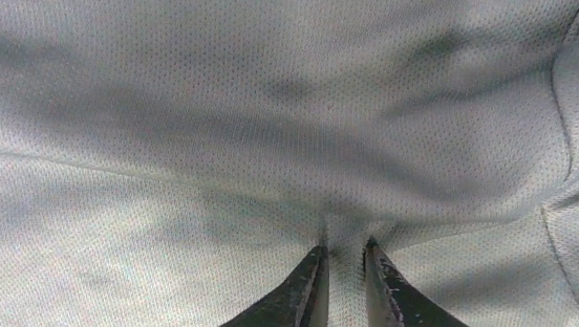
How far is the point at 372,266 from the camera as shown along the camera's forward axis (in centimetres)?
12.2

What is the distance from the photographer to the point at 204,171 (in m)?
0.14

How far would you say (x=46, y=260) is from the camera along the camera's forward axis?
160mm

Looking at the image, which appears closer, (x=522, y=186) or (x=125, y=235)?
(x=522, y=186)

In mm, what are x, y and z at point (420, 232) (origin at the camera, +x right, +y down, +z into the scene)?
(41, 22, 139)

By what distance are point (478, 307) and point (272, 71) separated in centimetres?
10.2

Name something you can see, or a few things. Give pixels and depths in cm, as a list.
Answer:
- cloth [213, 103]: 13.3 cm

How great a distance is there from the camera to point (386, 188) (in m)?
0.13

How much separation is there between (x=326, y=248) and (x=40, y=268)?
3.84 inches

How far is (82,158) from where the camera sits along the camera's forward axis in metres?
0.14

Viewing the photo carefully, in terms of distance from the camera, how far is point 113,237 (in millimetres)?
154

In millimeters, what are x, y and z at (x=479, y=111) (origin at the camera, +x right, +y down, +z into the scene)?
(53, -15, 122)

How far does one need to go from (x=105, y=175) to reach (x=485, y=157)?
11.3 centimetres

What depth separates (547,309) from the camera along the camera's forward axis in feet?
0.47

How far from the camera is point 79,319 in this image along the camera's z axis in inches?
6.59

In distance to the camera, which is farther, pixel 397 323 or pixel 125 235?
pixel 125 235

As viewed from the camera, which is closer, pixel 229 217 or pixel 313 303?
pixel 313 303

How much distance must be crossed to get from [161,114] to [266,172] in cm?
3.4
